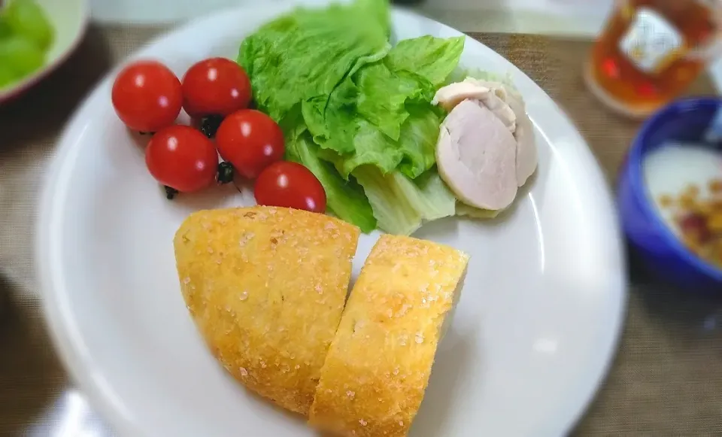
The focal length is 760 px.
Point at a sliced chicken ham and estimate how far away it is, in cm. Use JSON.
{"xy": [477, 156], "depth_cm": 33.3}
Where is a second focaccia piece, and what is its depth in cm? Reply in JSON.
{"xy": [268, 293], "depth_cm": 27.6}
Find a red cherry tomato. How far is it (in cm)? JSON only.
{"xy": [289, 187], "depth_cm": 31.9}
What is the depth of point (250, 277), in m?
0.279
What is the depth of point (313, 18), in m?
0.354
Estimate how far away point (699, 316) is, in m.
0.314
